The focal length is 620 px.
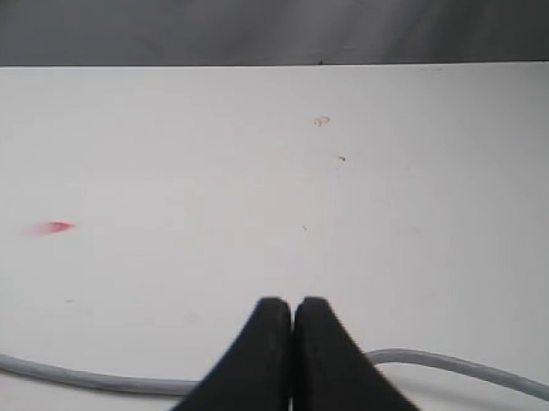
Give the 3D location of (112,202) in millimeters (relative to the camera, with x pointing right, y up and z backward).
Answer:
(-120, 2, -460)

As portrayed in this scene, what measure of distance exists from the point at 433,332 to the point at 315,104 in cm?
29.4

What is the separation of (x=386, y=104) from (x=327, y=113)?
0.195 feet

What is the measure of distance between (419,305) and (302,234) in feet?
0.31

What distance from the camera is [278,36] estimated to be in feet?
3.04

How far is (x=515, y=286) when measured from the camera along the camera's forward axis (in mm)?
383

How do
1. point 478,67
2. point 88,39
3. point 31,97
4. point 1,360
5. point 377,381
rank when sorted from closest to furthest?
point 377,381 → point 1,360 → point 31,97 → point 478,67 → point 88,39

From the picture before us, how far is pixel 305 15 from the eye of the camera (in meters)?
0.91

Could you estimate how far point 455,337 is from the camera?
1.146ft

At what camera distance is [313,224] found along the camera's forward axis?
1.426 ft

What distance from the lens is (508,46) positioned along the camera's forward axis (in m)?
0.94

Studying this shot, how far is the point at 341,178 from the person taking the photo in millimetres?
483

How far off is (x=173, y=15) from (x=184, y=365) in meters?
0.68

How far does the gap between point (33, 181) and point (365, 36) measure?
600 millimetres

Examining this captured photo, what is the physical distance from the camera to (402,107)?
580mm

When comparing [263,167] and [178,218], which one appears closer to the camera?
[178,218]

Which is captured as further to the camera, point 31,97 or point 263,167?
point 31,97

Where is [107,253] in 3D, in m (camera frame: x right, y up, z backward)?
(-0.111, -0.032, -0.412)

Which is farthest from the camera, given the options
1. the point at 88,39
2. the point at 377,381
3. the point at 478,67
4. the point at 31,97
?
the point at 88,39

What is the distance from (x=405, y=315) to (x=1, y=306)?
0.786 ft

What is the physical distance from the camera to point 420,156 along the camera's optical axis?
0.51m

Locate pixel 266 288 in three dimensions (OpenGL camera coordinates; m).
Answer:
(-0.005, -0.052, -0.383)
